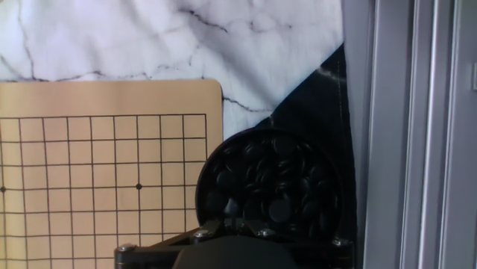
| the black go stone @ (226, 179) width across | 1.7 centimetres |
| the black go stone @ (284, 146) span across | 1.8 centimetres |
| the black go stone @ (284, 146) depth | 29.9 centimetres |
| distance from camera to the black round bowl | 30.0 centimetres |
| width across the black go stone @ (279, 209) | 1.9 centimetres |
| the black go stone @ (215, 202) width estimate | 1.7 centimetres |
